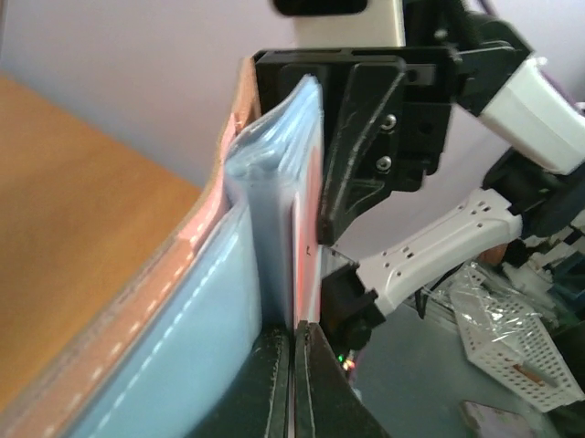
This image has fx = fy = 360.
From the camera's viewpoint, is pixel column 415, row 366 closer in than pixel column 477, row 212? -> no
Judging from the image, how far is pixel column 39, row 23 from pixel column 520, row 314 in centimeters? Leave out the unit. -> 117.2
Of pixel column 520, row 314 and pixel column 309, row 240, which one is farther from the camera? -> pixel column 520, row 314
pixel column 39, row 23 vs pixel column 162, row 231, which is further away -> pixel column 39, row 23
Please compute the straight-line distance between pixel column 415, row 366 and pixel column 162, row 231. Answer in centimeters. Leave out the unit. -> 48.8
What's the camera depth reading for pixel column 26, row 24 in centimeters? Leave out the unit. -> 66.1
